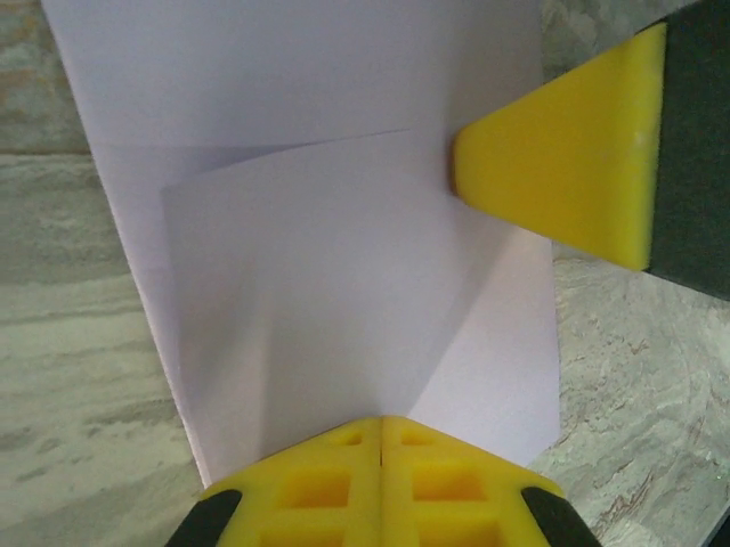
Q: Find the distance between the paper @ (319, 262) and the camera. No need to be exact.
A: That's 81 mm.
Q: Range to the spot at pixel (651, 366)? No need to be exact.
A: Around 171 mm.
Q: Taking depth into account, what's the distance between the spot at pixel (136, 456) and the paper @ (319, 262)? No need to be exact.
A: About 42 mm.
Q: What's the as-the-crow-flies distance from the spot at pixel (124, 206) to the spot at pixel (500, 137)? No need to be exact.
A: 63 mm
